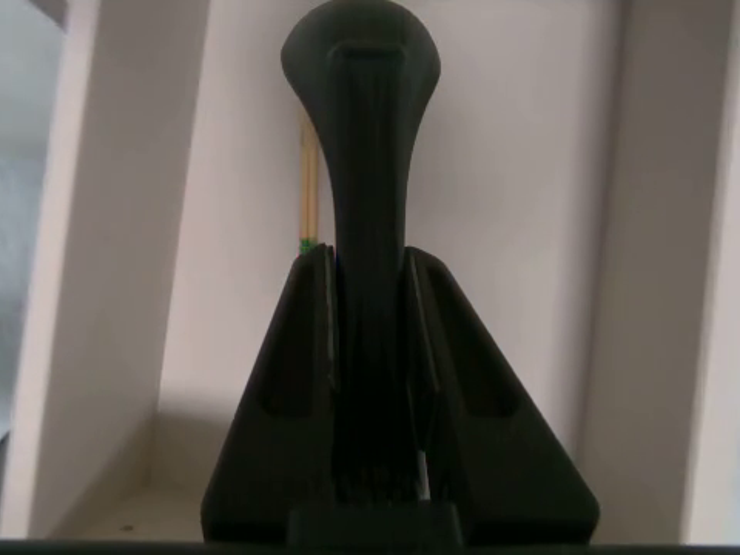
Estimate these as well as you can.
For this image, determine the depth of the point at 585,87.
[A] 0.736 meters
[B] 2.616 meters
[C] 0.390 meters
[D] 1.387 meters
[C] 0.390 meters
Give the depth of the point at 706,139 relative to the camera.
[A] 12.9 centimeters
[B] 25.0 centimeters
[B] 25.0 centimeters
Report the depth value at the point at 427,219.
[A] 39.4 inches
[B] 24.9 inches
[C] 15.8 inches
[C] 15.8 inches
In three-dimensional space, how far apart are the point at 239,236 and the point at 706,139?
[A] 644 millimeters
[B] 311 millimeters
[B] 311 millimeters
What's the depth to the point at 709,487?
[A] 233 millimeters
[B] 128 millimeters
[A] 233 millimeters
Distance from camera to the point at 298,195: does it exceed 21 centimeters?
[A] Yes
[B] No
[A] Yes
